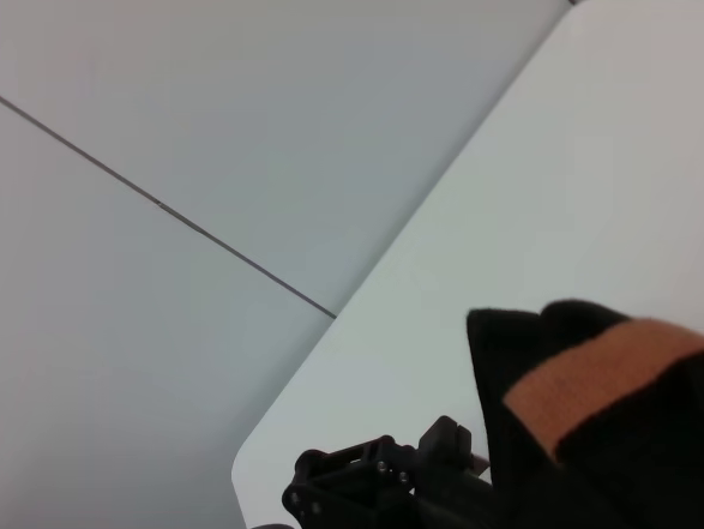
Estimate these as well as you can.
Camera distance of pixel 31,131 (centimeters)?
58.5
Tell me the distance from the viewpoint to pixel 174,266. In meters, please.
0.654
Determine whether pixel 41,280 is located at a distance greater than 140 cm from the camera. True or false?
false
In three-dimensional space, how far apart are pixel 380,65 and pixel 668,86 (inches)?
9.7
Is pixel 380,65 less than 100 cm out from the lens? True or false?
true
